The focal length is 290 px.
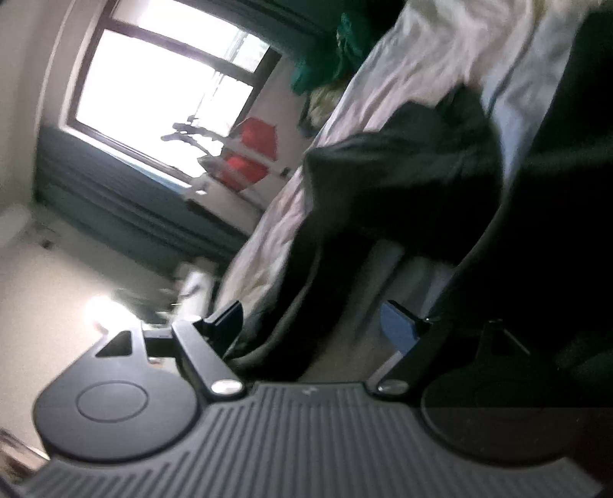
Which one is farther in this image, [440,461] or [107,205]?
[107,205]

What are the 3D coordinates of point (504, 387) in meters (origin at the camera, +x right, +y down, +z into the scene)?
(0.043, 0.034, 0.047)

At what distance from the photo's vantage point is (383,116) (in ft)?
1.306

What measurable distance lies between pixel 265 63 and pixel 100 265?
2027 millimetres

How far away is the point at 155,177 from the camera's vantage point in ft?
5.944

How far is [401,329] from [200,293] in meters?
1.880

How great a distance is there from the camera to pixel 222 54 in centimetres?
157.5

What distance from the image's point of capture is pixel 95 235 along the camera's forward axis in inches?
79.85

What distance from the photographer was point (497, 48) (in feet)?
0.704

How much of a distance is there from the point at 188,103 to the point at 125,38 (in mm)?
807

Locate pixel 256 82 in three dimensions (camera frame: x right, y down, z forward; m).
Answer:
(-0.377, -1.038, 1.672)

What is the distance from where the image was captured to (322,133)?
58.8 cm

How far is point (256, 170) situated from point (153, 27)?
4.698 feet

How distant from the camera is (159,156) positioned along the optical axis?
1939 millimetres

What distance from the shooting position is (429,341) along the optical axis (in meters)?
0.074

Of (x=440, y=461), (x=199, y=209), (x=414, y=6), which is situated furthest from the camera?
(x=199, y=209)

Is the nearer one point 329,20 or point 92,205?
point 329,20

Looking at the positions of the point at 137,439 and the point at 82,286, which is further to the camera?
the point at 82,286

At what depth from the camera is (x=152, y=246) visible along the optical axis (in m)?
2.119

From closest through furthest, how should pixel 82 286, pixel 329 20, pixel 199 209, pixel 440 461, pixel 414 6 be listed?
pixel 440 461 → pixel 414 6 → pixel 199 209 → pixel 329 20 → pixel 82 286

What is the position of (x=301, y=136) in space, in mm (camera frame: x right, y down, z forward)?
(-66, -610, 1620)

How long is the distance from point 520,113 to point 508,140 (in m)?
0.029
